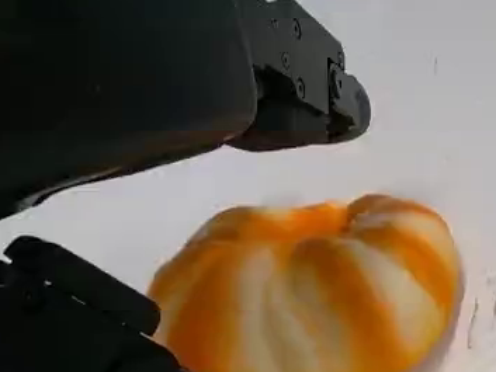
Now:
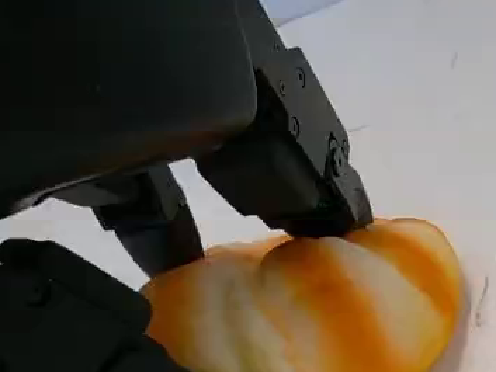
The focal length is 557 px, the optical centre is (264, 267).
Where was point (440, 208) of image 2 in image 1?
hidden
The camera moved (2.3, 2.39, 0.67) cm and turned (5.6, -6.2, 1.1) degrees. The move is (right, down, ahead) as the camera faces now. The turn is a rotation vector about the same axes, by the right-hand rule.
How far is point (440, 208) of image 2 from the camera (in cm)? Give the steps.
Same point in image 1: hidden, so can't triangulate
Estimated depth ≈ 20.4 cm
